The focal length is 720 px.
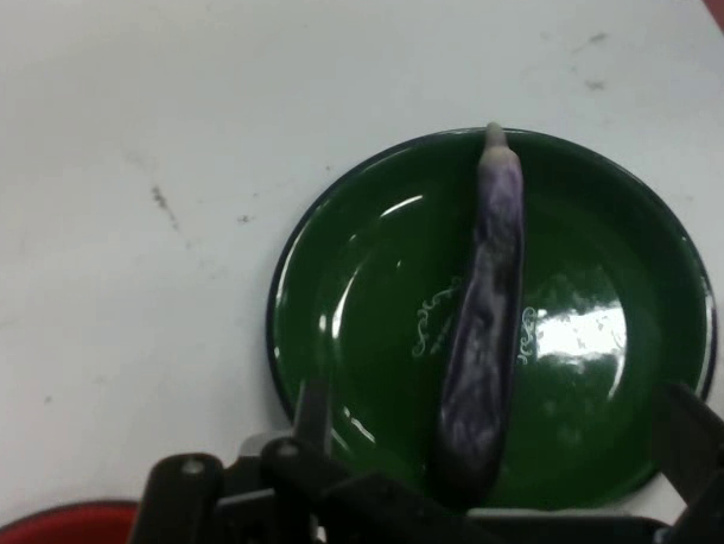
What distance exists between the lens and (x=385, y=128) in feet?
1.54

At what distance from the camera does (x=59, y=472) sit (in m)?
0.39

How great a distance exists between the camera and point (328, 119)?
47.9 centimetres

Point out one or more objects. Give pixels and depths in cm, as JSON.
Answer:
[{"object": "green plate", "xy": [343, 341], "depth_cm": 40.2}, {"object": "eggplant", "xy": [486, 329], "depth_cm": 35.3}, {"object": "red bowl", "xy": [58, 533], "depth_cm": 34.4}]

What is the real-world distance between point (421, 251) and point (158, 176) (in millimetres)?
185

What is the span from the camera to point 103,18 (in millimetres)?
553

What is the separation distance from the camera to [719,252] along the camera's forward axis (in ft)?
1.32

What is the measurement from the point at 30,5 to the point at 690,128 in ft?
1.62

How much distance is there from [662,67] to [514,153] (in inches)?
5.67

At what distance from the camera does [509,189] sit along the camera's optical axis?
1.244 ft

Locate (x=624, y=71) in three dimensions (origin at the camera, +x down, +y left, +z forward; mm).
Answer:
(-129, -169, 463)

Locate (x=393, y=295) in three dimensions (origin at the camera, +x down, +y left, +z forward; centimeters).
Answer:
(1.3, -1.8, 41.2)

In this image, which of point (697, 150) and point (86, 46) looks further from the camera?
point (86, 46)

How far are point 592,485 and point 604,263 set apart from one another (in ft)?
0.41

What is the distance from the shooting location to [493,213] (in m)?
0.38

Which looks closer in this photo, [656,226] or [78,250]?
[656,226]

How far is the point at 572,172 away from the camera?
0.41 m

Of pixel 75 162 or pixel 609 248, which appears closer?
pixel 609 248
